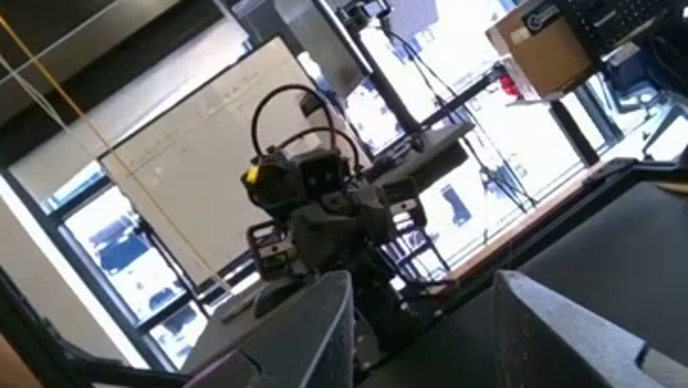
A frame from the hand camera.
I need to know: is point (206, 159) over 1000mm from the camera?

Yes.

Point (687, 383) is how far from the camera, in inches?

Roughly 2.5in from the viewpoint.

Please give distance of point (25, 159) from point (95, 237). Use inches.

~23.7in

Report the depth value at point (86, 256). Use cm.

Somewhere near 366.9cm.

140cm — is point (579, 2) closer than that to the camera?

No.

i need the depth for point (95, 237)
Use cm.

Roughly 367.9cm.

